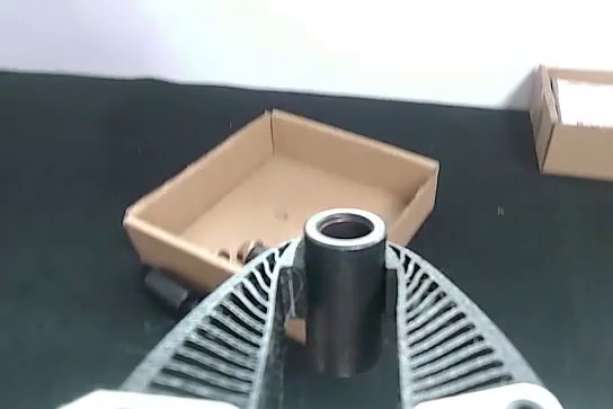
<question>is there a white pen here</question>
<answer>no</answer>
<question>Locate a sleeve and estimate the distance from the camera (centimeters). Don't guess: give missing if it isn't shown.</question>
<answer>(344, 300), 11.8cm</answer>
